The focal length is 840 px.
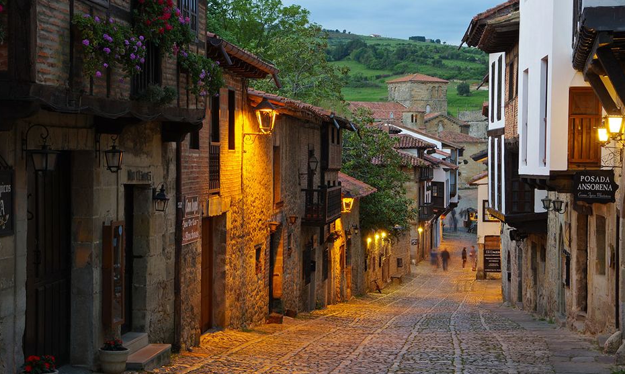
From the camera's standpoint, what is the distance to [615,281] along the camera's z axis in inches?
580

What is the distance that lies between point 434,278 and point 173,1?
39458 mm

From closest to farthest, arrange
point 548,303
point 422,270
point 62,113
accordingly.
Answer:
point 62,113, point 548,303, point 422,270

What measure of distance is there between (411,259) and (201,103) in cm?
4488

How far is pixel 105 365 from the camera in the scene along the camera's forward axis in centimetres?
1025

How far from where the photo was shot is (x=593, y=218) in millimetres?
17184

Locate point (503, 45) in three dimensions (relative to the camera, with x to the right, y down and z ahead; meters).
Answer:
(5.81, -4.29, 25.65)

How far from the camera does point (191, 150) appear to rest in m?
14.1

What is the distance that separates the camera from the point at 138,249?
478 inches

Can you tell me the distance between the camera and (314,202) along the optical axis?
2497 centimetres

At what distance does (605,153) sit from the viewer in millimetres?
14996

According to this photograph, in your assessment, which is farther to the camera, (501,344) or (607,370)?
(501,344)

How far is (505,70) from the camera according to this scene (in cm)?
2619

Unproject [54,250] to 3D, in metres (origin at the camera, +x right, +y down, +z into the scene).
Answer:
(-3.03, 0.74, 9.93)

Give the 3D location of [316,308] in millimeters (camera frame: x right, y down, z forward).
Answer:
(117, 3856, 26731)

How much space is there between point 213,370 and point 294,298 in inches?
449

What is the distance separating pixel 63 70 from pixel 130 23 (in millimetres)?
2261

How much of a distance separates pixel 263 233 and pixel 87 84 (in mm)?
10995

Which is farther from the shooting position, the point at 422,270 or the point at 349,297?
the point at 422,270

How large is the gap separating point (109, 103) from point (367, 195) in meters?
25.4

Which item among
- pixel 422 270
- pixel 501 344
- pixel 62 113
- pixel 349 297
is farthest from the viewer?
pixel 422 270

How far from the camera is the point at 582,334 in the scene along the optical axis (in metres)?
17.2

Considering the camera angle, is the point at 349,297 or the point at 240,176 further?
the point at 349,297
